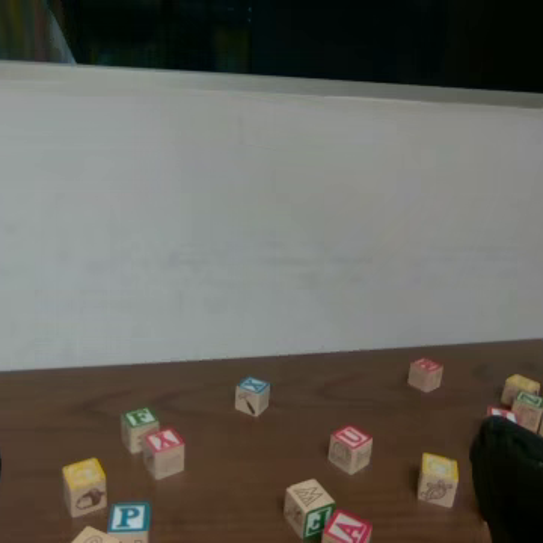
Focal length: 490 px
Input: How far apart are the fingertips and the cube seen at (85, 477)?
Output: 36.6 centimetres from the fingertips.
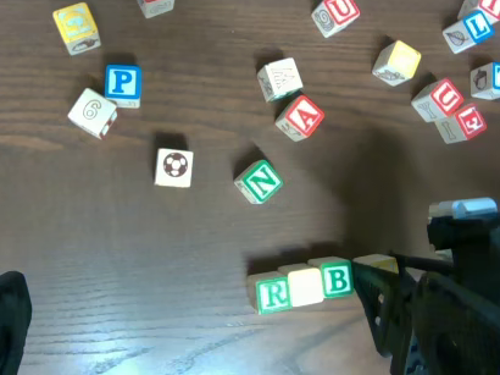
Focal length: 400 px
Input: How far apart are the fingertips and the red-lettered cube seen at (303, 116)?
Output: 29.2 centimetres from the fingertips.
